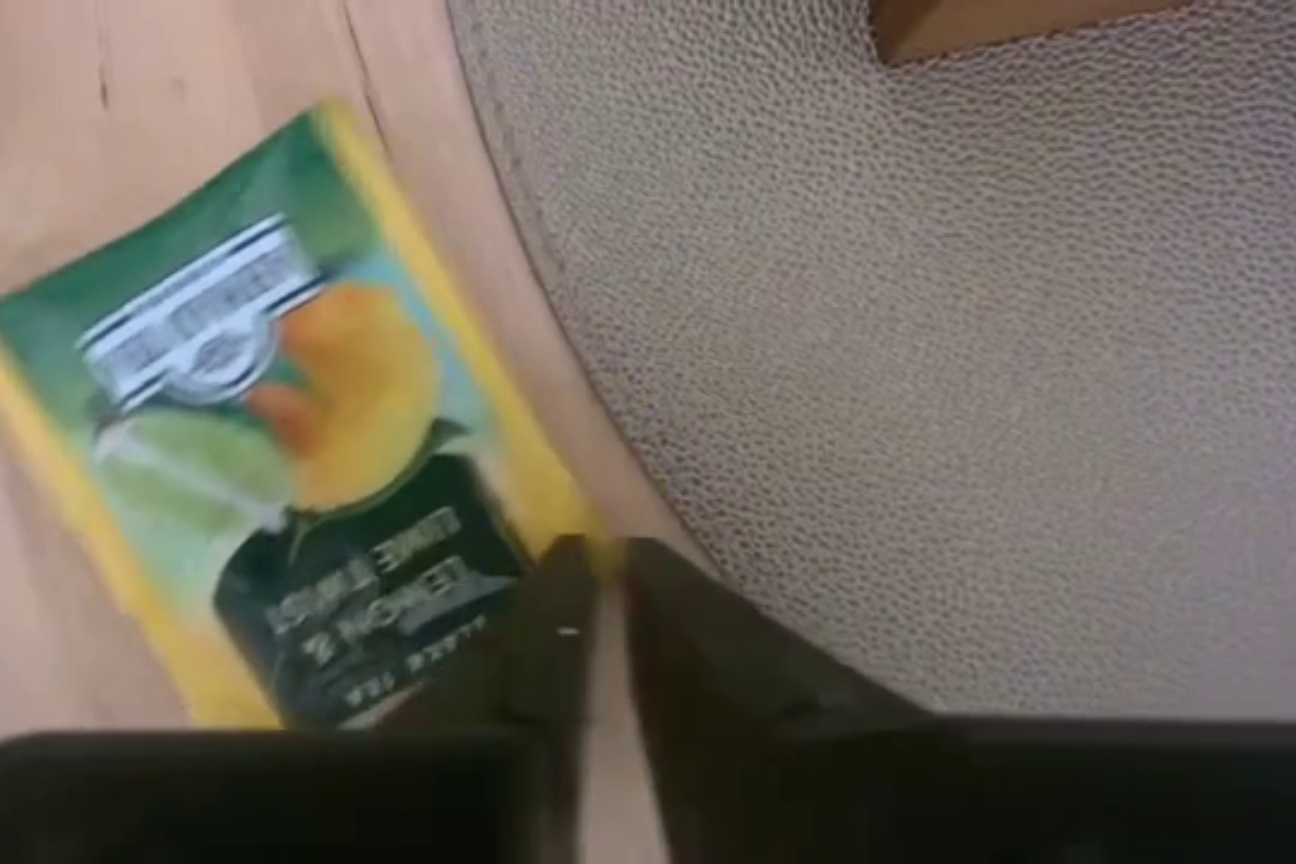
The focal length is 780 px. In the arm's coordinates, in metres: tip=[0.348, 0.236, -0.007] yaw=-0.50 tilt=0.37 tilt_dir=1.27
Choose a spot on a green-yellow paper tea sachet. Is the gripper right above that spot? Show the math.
Green-yellow paper tea sachet: pixel (246, 382)
Where the gripper would land: (616, 564)
Offset right in the picture: about -0.053 m
Offset up in the picture: about 0.026 m
Picture right, in the arm's axes = (cos(yaw), sin(yaw)) = (cos(-0.50), sin(-0.50)) = (0.878, -0.479)
Picture up, in the arm's axes = (-sin(yaw), cos(yaw)) = (0.479, 0.878)
Move = offset right * picture right + offset up * picture up = -0.053 * (0.878, -0.479) + 0.026 * (0.479, 0.878) = (-0.034, 0.048) m
Goal = tip + move = (0.348, 0.236) + (-0.034, 0.048) = (0.314, 0.284) m
Distance to move = sqrt((-0.034)^2 + 0.048^2) = 0.059 m
Lined up (within 0.02 m)? 0.059 >= 0.02, so no
